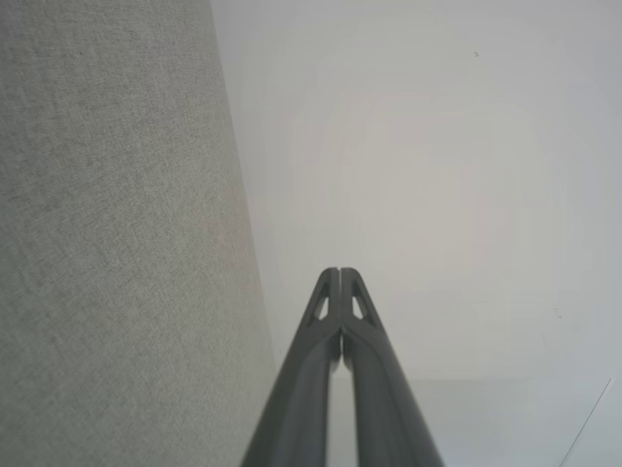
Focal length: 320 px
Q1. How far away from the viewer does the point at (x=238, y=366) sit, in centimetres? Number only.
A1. 37.4

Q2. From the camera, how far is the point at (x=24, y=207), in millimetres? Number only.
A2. 142

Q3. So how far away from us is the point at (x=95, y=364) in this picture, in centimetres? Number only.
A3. 17.9

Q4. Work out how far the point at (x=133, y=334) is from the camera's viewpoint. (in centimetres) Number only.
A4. 20.5

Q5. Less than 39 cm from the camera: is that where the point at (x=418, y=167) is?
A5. no

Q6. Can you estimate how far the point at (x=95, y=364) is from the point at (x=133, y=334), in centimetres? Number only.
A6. 2.8

